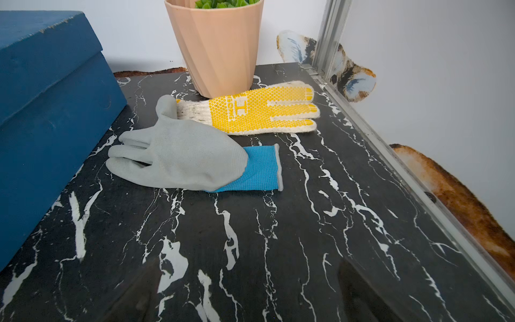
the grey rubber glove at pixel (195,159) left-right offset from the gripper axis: 63 millimetres left
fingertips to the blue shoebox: 262 millimetres
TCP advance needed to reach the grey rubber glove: 119 millimetres
